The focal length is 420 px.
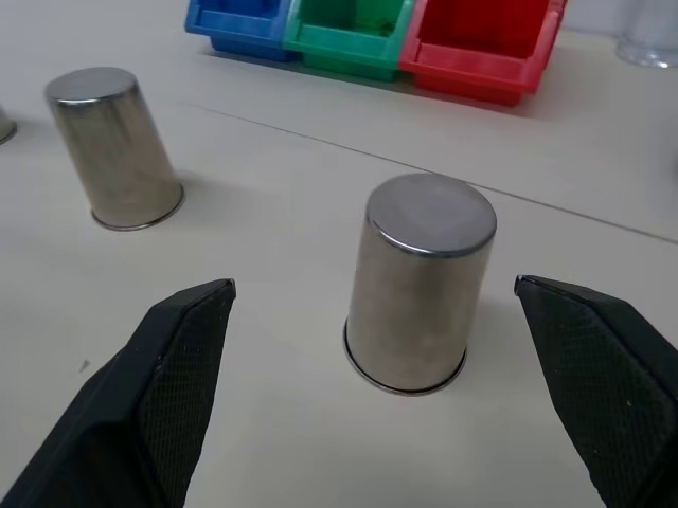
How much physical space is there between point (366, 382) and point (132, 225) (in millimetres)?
188

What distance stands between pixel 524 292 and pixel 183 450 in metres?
0.081

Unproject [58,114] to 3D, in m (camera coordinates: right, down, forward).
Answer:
(-0.148, -0.075, 0.225)

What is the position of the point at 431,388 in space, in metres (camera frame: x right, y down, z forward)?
(0.044, 0.061, 0.185)

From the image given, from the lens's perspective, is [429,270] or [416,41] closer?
[429,270]

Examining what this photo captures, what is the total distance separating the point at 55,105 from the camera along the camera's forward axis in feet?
0.726

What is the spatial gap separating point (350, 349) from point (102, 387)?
149 mm

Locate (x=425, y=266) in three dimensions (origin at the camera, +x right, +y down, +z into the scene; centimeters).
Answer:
(3.3, 0.5, 14.7)

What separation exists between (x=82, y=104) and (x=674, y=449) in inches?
10.44

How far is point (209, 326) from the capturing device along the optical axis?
0.084 metres

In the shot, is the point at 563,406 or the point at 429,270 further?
the point at 429,270

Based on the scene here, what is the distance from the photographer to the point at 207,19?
17.79 inches

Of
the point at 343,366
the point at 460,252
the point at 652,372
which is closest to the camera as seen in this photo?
the point at 652,372

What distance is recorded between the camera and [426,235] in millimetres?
150

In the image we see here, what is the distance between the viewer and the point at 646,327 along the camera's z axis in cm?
7.0

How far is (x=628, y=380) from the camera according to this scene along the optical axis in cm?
6.5

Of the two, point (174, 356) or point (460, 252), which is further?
point (460, 252)

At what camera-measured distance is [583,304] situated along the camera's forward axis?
7.7 centimetres

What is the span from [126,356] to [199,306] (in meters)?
0.018

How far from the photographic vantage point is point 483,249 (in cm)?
15.0

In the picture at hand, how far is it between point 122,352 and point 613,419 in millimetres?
81

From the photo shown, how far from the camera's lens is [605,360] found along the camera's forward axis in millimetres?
70

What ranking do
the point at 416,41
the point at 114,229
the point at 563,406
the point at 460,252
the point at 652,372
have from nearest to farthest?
the point at 652,372, the point at 563,406, the point at 460,252, the point at 114,229, the point at 416,41
